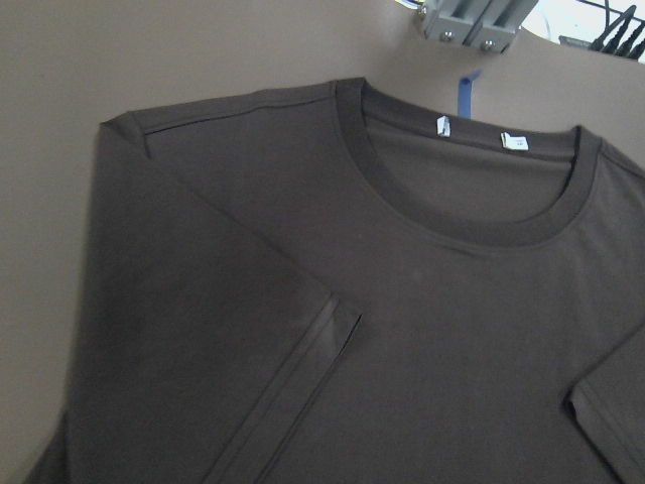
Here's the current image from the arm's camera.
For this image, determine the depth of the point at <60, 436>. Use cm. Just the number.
23.1
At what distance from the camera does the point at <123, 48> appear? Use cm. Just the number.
30.7
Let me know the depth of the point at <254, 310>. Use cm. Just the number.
26.8
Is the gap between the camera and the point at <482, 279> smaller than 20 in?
yes
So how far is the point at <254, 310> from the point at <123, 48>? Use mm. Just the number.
193
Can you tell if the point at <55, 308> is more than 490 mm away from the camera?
no
